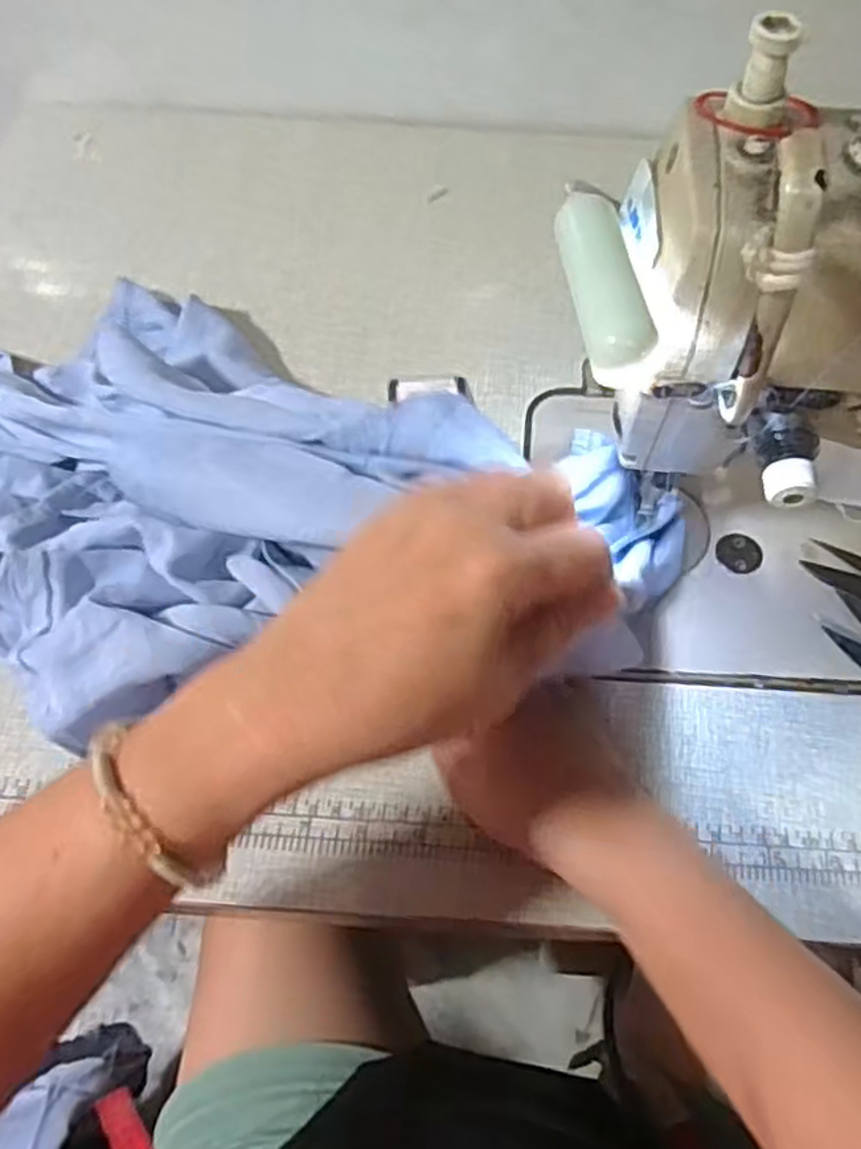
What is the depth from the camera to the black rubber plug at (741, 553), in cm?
44.8
